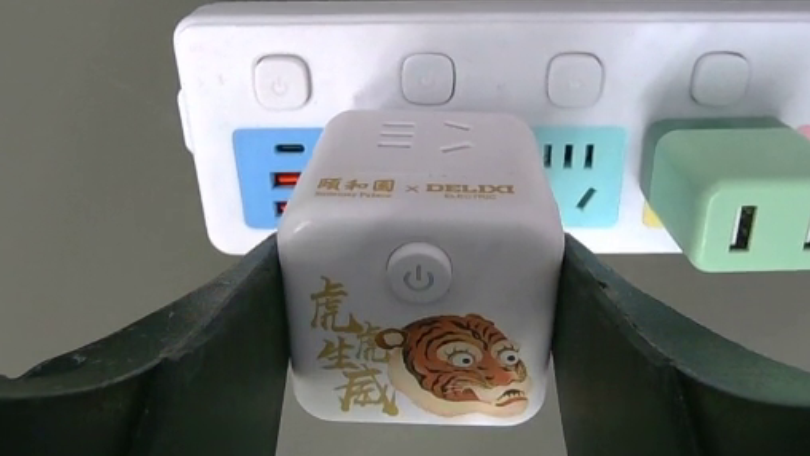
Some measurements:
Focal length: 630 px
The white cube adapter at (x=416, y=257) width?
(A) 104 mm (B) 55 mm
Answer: B
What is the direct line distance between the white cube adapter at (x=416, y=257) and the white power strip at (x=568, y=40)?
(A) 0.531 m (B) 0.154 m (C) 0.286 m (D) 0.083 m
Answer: D
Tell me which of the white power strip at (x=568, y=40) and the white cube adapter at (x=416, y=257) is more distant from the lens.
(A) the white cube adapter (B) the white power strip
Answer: B
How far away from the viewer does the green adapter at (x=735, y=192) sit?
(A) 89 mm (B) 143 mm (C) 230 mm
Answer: B
